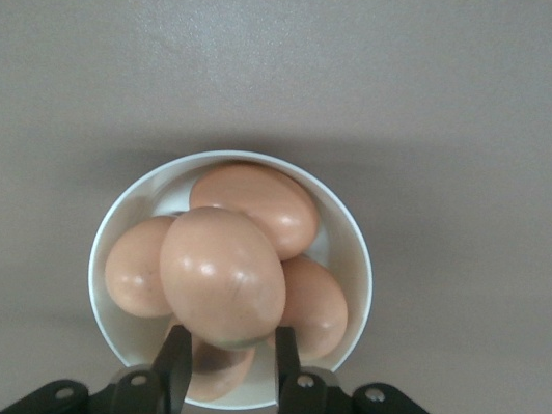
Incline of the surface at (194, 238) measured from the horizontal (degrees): 43
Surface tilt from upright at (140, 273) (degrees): 65
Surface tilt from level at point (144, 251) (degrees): 46
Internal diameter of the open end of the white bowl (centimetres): 11.1
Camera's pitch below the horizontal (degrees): 75
